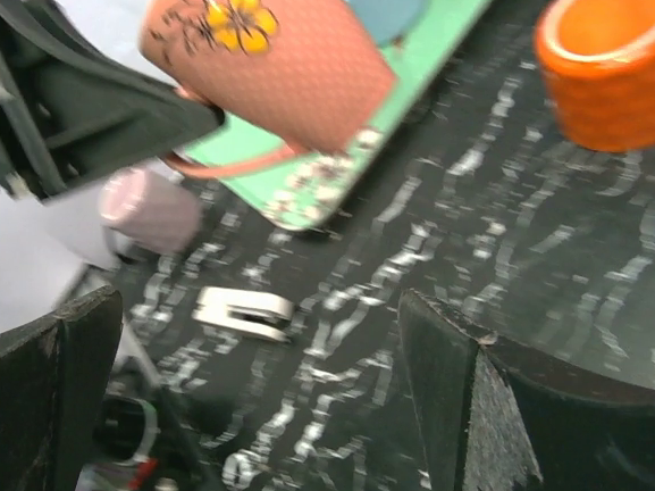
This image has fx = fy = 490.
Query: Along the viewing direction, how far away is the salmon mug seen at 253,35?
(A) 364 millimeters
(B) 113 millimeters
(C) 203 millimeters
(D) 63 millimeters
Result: (C)
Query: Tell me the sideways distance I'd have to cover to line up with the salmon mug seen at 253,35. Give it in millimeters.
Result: Left by 3 millimeters.
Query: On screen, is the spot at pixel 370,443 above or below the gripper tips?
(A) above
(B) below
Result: (B)
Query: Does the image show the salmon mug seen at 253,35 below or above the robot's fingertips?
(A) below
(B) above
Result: (B)
